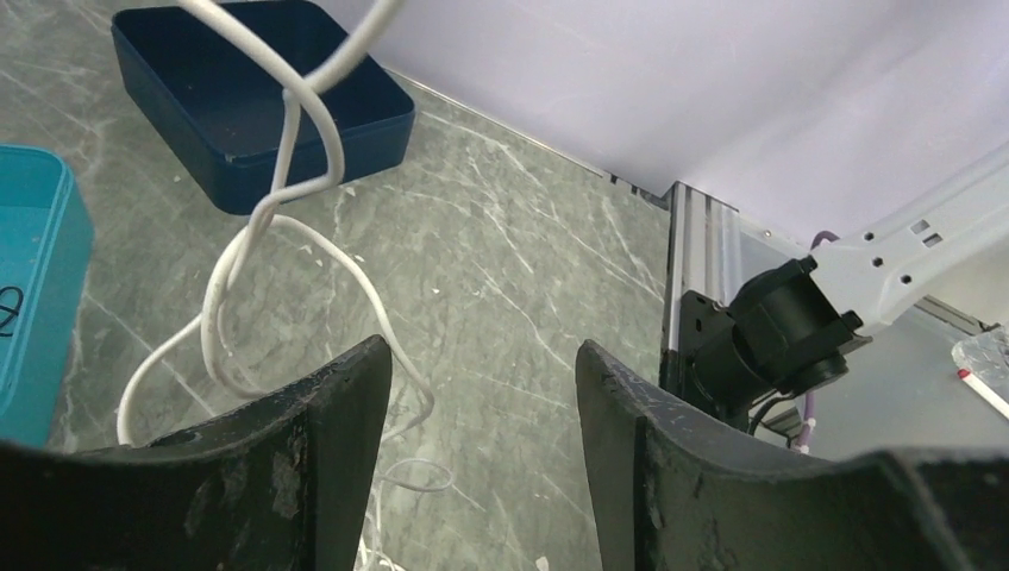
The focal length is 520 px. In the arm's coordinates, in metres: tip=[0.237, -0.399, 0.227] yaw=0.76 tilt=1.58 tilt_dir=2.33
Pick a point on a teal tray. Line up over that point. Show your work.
Teal tray: pixel (32, 195)
Going straight down, the gripper lands at: (374, 534)
Gap right in the image ≈ -0.259 m
Gap up in the image ≈ 0.177 m
Image right, in the arm's axes = (cos(yaw), sin(yaw)) = (cos(0.76), sin(0.76)) = (0.725, 0.689)
Image up, in the arm's axes = (-sin(yaw), cos(yaw)) = (-0.689, 0.725)
Move = gap right × image right + gap up × image up = -0.259 × (0.725, 0.689) + 0.177 × (-0.689, 0.725) = (-0.310, -0.050) m
Target = tip + move = (0.237, -0.399) + (-0.310, -0.050) = (-0.073, -0.449) m
Distance to move = √((-0.310)² + (-0.050)²) = 0.314 m
Lined up already (within 0.02 m)? 0.314 ≥ 0.02, so no
